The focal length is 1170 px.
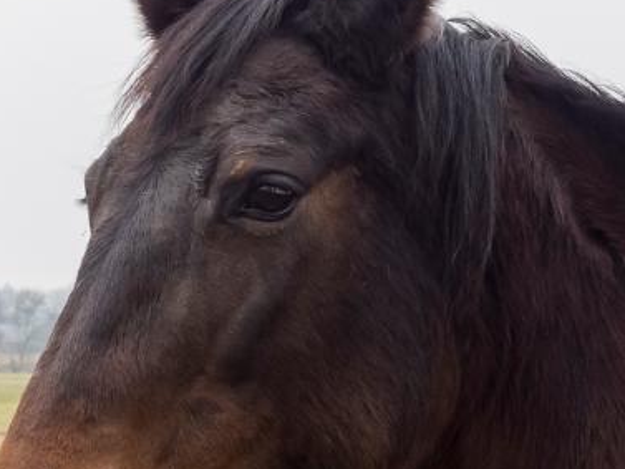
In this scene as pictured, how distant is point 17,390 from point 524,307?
5657 cm

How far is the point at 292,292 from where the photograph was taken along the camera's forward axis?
2.79 metres

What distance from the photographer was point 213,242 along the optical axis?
2741 mm

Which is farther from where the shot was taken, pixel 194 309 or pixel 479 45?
pixel 479 45

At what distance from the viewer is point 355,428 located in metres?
2.83

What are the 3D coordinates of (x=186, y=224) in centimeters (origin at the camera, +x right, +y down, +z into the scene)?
(-29, -2, 273)

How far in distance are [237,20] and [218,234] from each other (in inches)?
24.0

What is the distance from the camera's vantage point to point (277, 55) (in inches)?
118

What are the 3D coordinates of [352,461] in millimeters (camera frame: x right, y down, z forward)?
(98, 559, 2862)

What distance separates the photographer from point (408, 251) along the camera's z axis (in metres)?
2.94

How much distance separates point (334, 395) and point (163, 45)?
43.3 inches

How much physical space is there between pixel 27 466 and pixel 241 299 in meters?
0.61

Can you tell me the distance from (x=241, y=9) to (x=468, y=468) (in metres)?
1.32

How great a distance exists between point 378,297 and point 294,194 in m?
0.33

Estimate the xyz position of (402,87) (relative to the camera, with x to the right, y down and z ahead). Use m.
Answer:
(0.23, -0.38, 3.05)

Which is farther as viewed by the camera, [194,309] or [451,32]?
[451,32]

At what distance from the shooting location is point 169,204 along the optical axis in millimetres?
2745

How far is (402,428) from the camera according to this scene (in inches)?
113

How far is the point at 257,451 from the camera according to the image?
2.83 metres

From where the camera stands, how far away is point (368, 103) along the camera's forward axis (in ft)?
9.85
